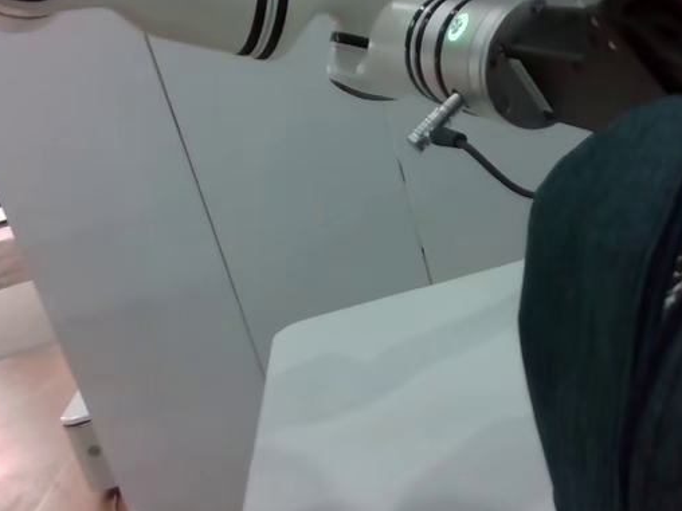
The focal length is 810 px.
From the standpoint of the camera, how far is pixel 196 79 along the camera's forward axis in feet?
4.820

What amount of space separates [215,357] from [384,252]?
409mm

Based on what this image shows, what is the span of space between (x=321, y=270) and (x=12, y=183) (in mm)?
597

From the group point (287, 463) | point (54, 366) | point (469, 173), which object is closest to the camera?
point (287, 463)

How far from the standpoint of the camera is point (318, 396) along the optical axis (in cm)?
56.7

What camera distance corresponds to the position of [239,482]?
1733 mm

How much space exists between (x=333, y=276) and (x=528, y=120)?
47.24 inches

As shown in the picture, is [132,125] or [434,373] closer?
[434,373]

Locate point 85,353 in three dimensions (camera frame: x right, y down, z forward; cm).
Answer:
(-51.3, 19.8, 167.0)

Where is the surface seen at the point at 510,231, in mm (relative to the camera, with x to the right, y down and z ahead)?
(313, -45, 1485)

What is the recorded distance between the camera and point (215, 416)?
5.534ft

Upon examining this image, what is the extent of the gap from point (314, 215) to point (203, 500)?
2.268 ft

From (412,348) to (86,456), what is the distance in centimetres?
165.3

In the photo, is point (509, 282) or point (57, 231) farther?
point (57, 231)

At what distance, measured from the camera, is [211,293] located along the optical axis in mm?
1598

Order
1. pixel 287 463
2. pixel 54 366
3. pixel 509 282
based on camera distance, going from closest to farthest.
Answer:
pixel 287 463 → pixel 509 282 → pixel 54 366

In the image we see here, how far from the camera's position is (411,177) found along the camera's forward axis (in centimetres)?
148.1

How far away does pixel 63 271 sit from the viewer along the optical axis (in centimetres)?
161.5

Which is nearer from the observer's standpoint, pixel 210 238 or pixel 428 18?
pixel 428 18

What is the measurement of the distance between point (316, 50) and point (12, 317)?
2770 millimetres

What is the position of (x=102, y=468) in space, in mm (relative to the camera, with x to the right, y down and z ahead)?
(-586, 528, 2045)

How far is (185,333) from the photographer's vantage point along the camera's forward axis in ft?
5.352

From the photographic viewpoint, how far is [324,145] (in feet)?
4.862
